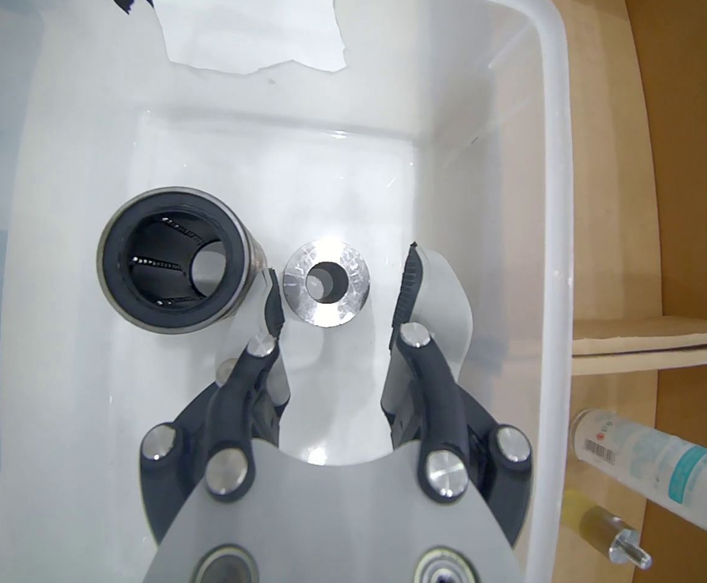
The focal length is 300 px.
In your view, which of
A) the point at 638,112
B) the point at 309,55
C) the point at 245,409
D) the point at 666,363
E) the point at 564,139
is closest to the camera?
the point at 245,409

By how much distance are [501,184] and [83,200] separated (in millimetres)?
202

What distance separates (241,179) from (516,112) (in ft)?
0.476

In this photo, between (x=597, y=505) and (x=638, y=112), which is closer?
(x=597, y=505)

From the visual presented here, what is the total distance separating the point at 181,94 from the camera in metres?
0.148

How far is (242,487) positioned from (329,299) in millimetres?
83

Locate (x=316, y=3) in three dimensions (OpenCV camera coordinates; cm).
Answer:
(-1.4, -10.6, 9.6)

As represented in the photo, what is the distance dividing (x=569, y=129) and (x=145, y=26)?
0.169m

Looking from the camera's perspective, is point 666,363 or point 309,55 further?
point 666,363

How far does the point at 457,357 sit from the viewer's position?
0.311 feet

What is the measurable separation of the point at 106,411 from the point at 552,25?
0.894ft

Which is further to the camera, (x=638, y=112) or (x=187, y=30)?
(x=638, y=112)

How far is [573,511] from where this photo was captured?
0.200m

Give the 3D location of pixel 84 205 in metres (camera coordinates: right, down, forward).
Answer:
(-0.140, -0.044, 0.142)

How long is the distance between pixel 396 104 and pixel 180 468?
180mm

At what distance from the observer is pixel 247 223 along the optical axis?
171 millimetres

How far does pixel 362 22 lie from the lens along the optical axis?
104mm

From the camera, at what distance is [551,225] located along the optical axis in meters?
0.096

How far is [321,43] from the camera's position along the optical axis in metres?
0.115

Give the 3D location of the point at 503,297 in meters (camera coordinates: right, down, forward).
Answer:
(0.059, 0.003, 0.116)

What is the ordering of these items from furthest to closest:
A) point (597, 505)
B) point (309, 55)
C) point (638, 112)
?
point (638, 112)
point (597, 505)
point (309, 55)

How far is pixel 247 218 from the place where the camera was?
0.560 ft

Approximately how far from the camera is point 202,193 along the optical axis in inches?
3.98
